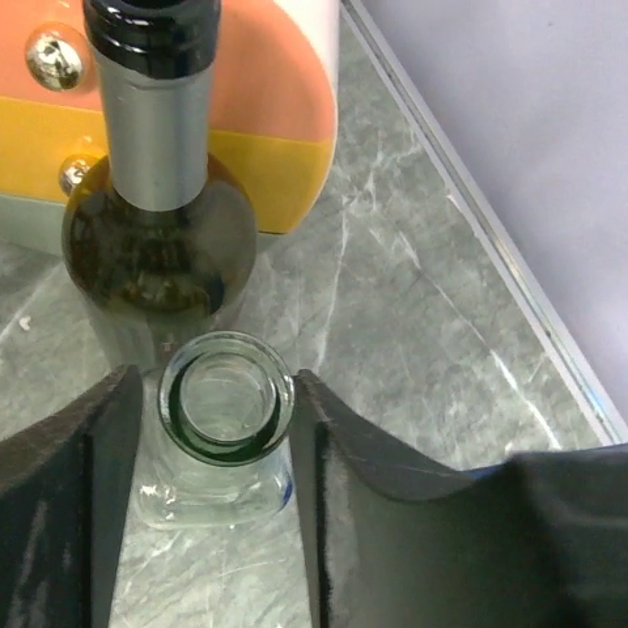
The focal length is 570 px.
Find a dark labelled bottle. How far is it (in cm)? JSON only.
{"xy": [158, 216], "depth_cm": 17.5}
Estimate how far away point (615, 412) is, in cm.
41.5
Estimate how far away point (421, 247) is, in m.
0.436
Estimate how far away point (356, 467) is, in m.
0.079
